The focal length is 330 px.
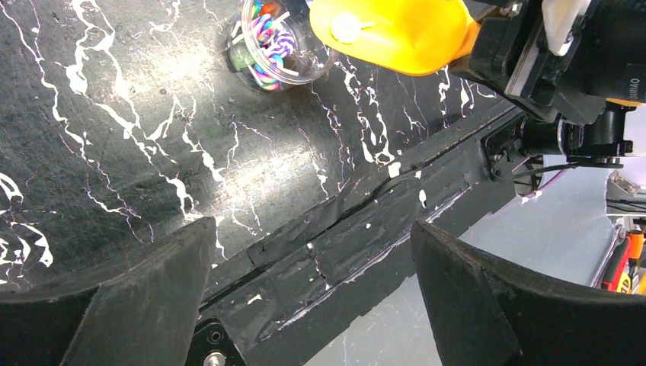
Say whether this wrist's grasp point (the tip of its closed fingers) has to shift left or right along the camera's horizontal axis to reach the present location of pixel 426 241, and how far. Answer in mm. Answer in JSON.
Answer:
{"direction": "right", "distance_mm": 45}

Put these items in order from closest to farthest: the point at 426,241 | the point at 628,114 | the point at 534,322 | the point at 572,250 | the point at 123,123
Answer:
the point at 534,322 → the point at 426,241 → the point at 123,123 → the point at 628,114 → the point at 572,250

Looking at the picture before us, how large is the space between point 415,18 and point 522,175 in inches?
15.15

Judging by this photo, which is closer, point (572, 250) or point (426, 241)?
point (426, 241)

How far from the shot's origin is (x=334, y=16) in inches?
9.81

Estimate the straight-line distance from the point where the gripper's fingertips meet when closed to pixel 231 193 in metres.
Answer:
0.173

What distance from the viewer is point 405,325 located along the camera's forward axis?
427 millimetres

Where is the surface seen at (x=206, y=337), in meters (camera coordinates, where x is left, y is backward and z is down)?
(0.103, -0.304, 0.141)

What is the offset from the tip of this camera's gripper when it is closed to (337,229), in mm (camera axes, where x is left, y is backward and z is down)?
(-26, -220, 31)

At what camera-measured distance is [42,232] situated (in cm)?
24.0

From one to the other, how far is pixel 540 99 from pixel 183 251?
0.150 meters

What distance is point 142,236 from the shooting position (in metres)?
0.272

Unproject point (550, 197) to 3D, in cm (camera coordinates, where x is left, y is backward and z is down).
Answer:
(-40.8, -56.9, 1.9)

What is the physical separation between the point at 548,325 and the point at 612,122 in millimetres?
453

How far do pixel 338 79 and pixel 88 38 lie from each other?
8.66 inches

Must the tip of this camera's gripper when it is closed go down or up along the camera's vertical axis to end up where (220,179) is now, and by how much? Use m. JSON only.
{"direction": "up", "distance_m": 0.024}

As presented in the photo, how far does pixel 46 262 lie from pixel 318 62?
287mm

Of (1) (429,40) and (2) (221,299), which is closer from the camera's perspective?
(1) (429,40)

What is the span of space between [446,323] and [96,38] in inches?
11.58

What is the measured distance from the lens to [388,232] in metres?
0.403

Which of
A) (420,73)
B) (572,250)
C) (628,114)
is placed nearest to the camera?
(420,73)

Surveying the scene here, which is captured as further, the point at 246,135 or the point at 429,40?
the point at 246,135

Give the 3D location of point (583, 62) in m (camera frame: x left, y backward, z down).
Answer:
(-0.112, -0.136, -0.052)

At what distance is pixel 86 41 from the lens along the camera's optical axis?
9.52 inches

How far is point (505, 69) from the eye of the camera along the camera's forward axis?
0.133 metres

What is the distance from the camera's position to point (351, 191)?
1.215 ft

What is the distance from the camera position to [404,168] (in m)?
0.411
